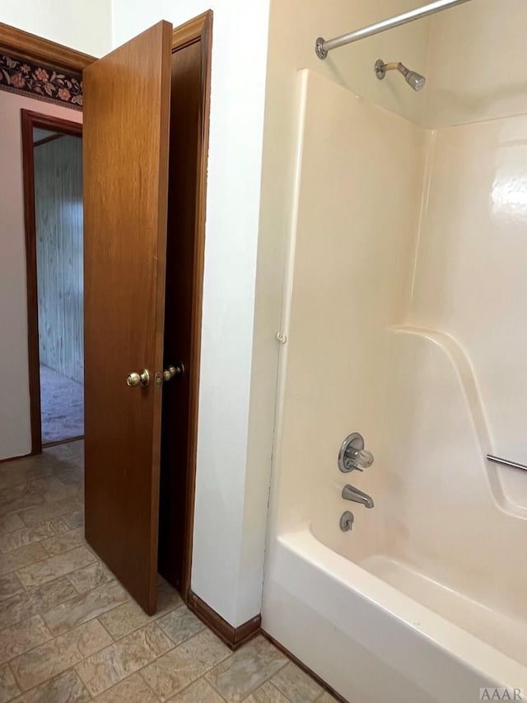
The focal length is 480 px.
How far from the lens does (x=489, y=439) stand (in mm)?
1728

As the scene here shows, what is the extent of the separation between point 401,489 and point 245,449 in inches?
30.7

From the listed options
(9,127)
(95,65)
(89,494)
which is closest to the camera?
(95,65)

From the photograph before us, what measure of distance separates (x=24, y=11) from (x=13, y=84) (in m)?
0.62

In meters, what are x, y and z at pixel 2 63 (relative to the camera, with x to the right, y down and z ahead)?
(-1.09, -1.20, 2.01)

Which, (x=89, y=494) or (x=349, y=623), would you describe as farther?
(x=89, y=494)

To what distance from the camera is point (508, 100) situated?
1.63m

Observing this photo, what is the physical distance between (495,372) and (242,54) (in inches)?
51.5

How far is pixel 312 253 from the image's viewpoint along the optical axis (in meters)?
1.44

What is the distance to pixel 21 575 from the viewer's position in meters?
1.87

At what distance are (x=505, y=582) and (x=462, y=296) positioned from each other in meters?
1.00

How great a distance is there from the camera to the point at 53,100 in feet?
7.48

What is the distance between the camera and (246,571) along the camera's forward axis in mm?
1561

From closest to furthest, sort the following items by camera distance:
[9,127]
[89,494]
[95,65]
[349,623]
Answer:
[349,623]
[95,65]
[89,494]
[9,127]

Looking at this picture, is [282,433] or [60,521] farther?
[60,521]

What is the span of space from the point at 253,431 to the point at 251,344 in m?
0.27

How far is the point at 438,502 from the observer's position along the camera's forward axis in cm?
181

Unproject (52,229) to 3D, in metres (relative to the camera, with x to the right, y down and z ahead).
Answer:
(-1.89, -1.09, 4.34)

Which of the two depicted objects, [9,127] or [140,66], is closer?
[140,66]

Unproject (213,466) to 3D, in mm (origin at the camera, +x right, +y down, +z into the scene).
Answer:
(-162, 375, 1574)

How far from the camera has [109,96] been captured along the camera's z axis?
1.58m

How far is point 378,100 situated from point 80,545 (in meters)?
2.08

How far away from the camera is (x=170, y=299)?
5.56 ft
